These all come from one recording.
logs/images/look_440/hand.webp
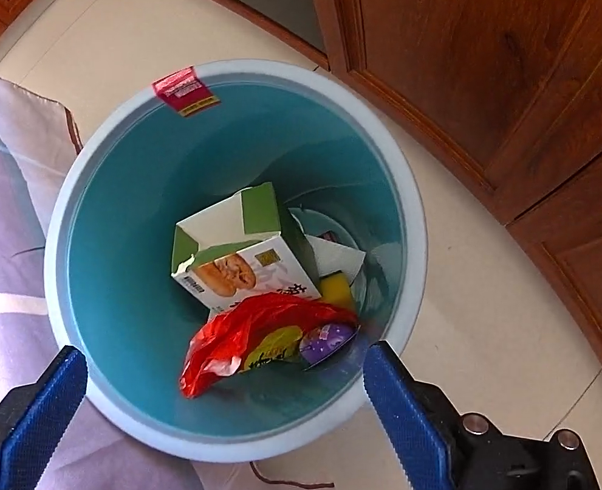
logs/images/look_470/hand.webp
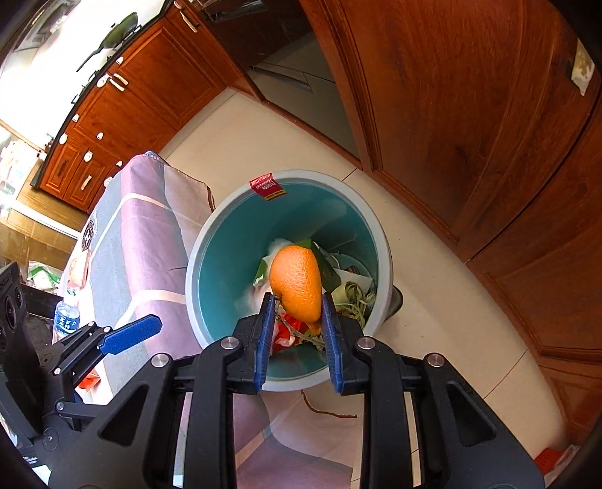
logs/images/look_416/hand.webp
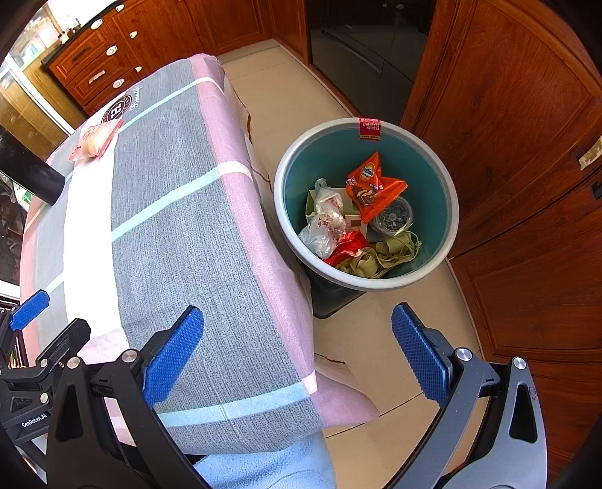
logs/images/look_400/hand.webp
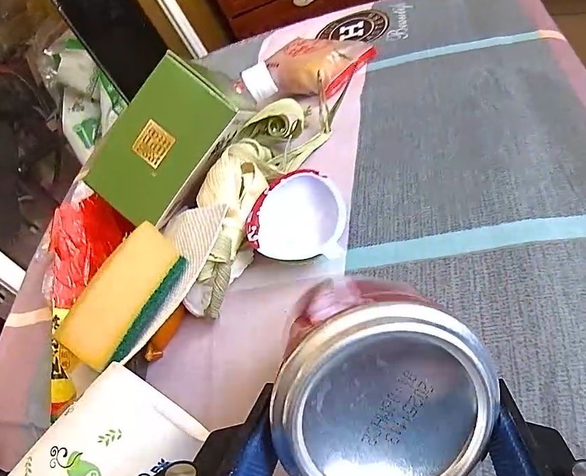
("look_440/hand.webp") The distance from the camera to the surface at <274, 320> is 11.2 in.
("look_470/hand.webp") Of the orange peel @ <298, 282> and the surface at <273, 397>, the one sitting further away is the surface at <273, 397>.
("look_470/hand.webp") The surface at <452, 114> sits 7.8 in from the camera.
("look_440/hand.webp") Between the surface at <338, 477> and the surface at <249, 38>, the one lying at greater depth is the surface at <249, 38>.
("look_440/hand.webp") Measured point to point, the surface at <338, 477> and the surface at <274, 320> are 16.4 in apart.
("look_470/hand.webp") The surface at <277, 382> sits 7.2 in from the camera.
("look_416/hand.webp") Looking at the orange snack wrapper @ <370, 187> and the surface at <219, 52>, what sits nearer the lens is the orange snack wrapper @ <370, 187>.
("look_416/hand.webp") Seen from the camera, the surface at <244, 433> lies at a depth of 5.5 in.
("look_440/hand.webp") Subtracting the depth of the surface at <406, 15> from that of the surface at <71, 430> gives -6.1 in.
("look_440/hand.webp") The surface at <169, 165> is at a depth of 10.9 in.
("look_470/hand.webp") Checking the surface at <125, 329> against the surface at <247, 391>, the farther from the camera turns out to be the surface at <125, 329>.
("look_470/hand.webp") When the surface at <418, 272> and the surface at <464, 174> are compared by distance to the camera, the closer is the surface at <464, 174>.
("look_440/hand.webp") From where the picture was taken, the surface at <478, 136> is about 15.8 in away.
